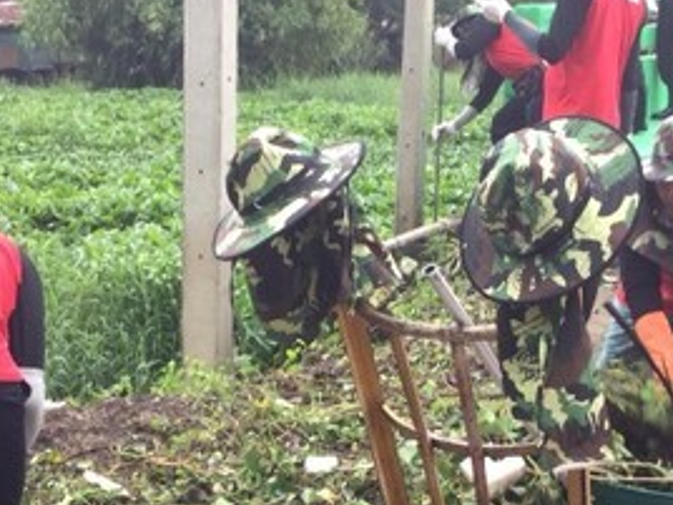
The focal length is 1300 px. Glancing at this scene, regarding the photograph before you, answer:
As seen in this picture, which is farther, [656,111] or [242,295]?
[656,111]

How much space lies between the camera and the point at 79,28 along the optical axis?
103 feet

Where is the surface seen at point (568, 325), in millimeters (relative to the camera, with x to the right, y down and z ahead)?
(451, 142, 2519)

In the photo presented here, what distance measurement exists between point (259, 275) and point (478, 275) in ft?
1.45

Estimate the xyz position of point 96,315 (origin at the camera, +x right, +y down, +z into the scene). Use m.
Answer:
(-1.32, 0.35, 7.14)

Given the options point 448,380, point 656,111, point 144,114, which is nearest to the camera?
point 448,380

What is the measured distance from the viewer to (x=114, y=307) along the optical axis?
7171 millimetres

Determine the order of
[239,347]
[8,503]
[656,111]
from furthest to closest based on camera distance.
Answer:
[656,111], [239,347], [8,503]

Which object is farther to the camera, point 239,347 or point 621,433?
point 239,347

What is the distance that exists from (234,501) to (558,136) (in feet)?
7.82

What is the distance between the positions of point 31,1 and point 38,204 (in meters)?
22.0

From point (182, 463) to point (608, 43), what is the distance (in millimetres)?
3098

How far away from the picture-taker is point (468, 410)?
2.67 meters

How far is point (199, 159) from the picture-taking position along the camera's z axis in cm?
589

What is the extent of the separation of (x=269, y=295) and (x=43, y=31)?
30483 millimetres

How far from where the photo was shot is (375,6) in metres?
35.6

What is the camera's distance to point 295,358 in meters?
6.32

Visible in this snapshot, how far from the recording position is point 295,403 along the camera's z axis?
5.51 meters

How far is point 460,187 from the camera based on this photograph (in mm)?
10809

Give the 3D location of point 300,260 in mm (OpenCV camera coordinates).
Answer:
(-73, 16, 2611)

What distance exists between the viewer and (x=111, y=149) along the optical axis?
16432 mm

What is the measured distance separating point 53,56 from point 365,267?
32391mm

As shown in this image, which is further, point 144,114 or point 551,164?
point 144,114
